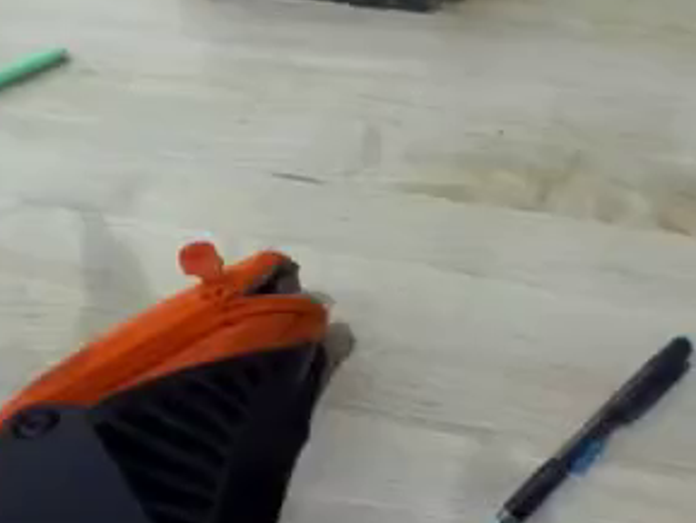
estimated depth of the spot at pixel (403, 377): 19 inches
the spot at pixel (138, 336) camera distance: 16 inches
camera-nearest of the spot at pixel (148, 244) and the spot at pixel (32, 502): the spot at pixel (32, 502)
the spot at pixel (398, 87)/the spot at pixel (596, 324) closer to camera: the spot at pixel (596, 324)
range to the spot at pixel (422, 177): 21 inches
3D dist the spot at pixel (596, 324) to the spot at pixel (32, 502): 15 inches
